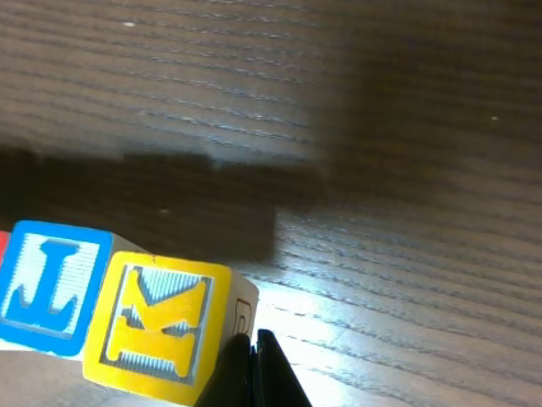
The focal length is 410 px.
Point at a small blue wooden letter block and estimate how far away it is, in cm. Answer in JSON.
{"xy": [40, 307], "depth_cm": 9.4}
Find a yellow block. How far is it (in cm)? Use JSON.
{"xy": [167, 317], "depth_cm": 8.6}
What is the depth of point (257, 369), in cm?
7.9
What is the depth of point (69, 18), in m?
0.125
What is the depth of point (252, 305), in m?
0.101
